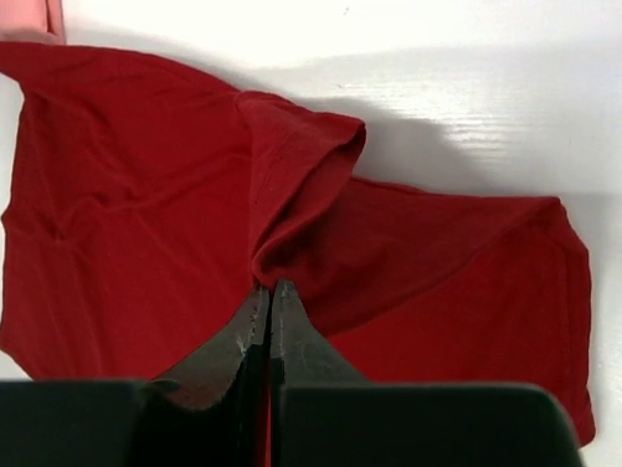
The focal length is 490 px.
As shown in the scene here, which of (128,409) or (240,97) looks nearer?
(128,409)

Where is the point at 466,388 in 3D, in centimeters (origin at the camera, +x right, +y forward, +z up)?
(1.1, 3.4, -1.1)

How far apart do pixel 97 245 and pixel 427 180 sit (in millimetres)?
366

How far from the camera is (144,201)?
458 millimetres

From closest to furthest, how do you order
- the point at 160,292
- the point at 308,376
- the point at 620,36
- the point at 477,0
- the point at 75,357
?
the point at 308,376, the point at 620,36, the point at 477,0, the point at 160,292, the point at 75,357

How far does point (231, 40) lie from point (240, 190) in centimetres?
12.2

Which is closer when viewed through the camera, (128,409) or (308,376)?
(128,409)

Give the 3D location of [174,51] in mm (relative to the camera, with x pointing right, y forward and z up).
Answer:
(-121, 426, 161)

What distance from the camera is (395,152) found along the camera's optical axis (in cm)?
33.3

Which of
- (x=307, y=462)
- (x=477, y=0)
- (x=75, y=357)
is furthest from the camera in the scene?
(x=75, y=357)

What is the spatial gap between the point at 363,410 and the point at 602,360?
1.009 feet

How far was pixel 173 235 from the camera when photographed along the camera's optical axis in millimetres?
453

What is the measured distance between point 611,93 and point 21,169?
1.980ft

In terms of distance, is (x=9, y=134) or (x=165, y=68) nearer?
(x=165, y=68)

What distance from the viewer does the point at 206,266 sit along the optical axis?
1.424 ft

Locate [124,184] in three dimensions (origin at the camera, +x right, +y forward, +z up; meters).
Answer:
(-0.185, 0.479, 0.049)

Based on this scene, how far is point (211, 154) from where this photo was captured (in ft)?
1.349

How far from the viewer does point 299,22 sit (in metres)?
0.357

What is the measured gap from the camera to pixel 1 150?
60.8 centimetres

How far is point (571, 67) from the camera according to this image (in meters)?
0.273

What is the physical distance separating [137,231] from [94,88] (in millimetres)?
143

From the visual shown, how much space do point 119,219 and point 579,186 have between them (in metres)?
0.406

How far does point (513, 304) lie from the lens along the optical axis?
11.91 inches
